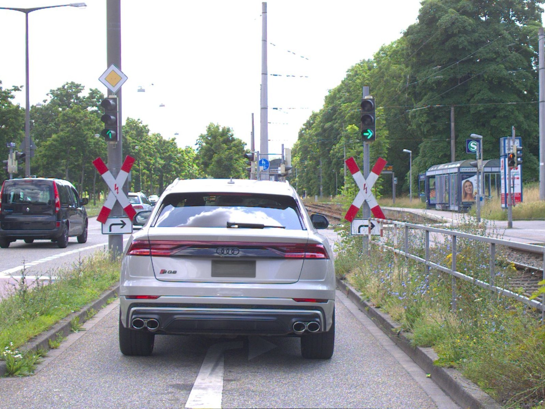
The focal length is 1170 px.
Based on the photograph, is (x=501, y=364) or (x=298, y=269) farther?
(x=298, y=269)

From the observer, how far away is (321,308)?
997cm

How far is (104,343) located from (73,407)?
3.59 metres

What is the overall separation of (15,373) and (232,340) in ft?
6.39

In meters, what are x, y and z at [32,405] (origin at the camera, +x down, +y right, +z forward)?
(1.41, -1.69, 8.26)

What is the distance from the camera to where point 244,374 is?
9966 mm

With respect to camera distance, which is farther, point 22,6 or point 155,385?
point 22,6

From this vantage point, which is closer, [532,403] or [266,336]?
[532,403]

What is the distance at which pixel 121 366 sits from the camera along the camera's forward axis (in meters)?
10.3

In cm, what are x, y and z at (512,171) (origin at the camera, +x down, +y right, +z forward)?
(-152, 1123, 5463)

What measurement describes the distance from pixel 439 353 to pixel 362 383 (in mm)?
1135

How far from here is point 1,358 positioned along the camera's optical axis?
9654 millimetres

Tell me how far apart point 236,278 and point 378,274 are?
7.02 meters

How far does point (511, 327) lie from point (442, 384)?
162 cm

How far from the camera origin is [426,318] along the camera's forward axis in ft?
39.0

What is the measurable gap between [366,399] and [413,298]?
333 centimetres

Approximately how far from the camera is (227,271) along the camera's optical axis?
9973 millimetres

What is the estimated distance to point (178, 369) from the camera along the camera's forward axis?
10.2 meters

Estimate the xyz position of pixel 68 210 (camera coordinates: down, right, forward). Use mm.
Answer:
(143, -5195, 29845)

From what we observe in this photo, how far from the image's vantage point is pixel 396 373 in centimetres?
1018

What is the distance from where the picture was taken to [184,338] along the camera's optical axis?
10.6 metres

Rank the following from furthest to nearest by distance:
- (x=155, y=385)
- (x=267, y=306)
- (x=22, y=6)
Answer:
(x=22, y=6)
(x=267, y=306)
(x=155, y=385)

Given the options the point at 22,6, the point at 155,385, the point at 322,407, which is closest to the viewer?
the point at 322,407
